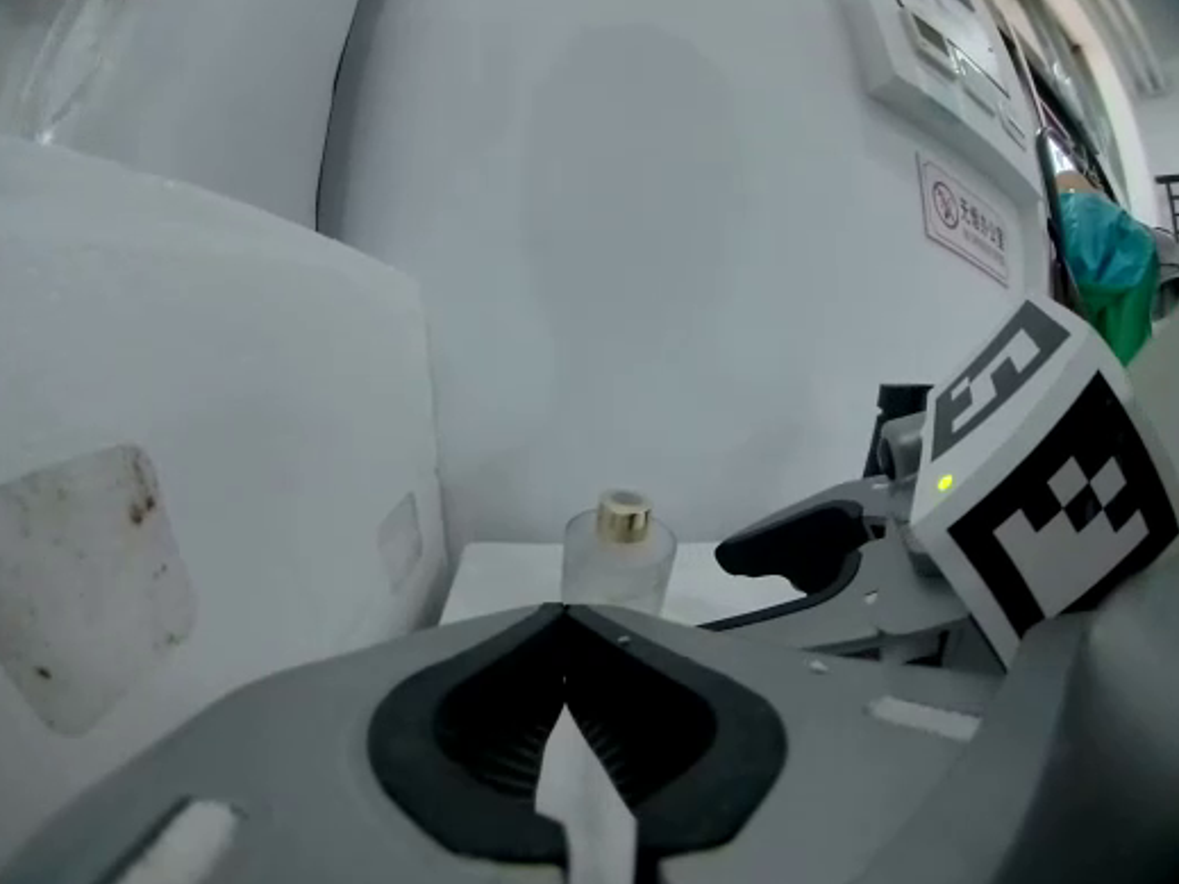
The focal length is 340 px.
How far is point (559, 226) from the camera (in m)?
0.241
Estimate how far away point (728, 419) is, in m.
0.288
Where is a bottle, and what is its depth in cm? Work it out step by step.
Pixel: (619, 555)
Opposite edges: (565, 543), (673, 556)
Size in the image = √((673 - 565)² + (556 - 543)²) = 109 px
Real size ≈ 6.2 cm
Distance from the camera = focal length × real size / size in the image = 340 × 6.2 / 109 = 19.3 cm
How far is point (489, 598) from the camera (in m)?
0.222
